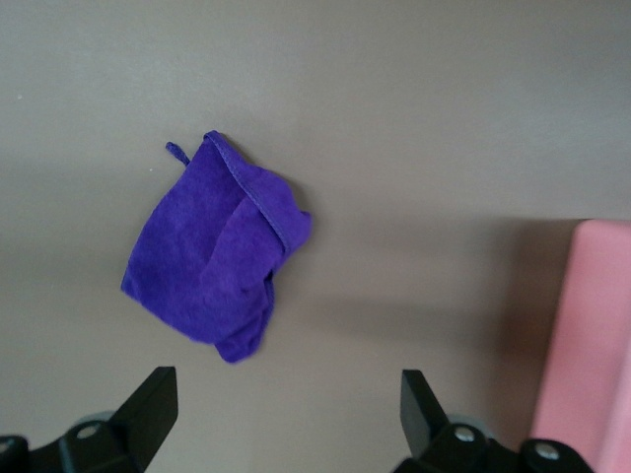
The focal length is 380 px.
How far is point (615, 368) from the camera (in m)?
0.269
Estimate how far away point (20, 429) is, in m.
0.408
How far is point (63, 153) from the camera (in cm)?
33.9
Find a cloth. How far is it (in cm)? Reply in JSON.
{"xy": [211, 248], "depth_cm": 32.5}
